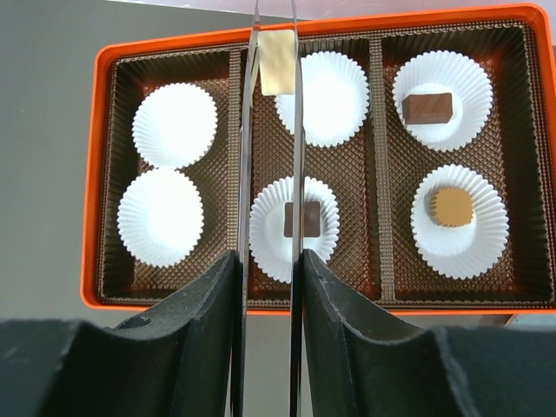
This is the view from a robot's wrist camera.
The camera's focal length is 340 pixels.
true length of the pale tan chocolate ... 3cm
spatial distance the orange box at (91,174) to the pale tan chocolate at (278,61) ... 18cm
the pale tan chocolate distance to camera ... 15cm
